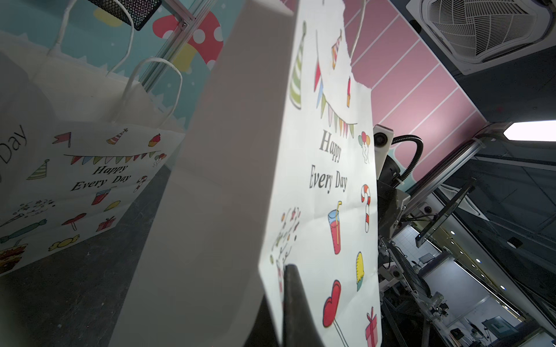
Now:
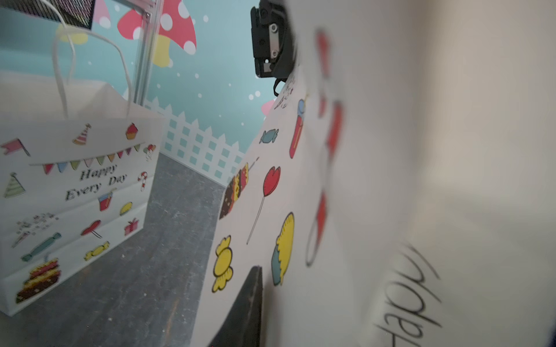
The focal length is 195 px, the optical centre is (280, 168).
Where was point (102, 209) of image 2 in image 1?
[93, 203]
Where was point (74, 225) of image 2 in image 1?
[62, 214]
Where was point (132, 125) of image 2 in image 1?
[158, 135]
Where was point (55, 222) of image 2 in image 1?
[49, 209]
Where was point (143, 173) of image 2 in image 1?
[144, 177]
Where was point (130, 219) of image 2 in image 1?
[109, 216]
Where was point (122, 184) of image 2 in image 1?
[122, 184]
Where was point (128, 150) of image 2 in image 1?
[143, 155]
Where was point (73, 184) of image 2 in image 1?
[85, 177]
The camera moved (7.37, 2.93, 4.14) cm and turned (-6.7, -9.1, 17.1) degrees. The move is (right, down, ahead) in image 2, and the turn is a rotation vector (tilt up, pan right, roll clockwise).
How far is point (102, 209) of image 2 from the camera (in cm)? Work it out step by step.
In image 1: (93, 203)
Lens distortion: small
Without the rotation = (93, 203) rotated by (6.7, 9.1, -17.1) degrees = (161, 219)
Disparity in x = 161 − 102 = 59 px
Pixels from centre = 161 − 280 = -119 px
Depth = (focal length × move right − pixels from centre × move ahead) ÷ disparity = (195 × 7.37 − (-119) × 4.14) ÷ 59 = (1437.15 − (-492.66)) ÷ 59 = 1929.81 ÷ 59 = 32.7 cm
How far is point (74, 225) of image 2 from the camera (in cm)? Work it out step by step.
In image 1: (62, 214)
Lens distortion: small
Without the rotation = (62, 214) rotated by (6.7, 9.1, -17.1) degrees = (142, 234)
Disparity in x = 142 − 74 = 68 px
Pixels from centre = 142 − 280 = -138 px
Depth = (focal length × move right − pixels from centre × move ahead) ÷ disparity = (195 × 7.37 − (-138) × 4.14) ÷ 68 = (1437.15 − (-571.32)) ÷ 68 = 2008.47 ÷ 68 = 29.5 cm
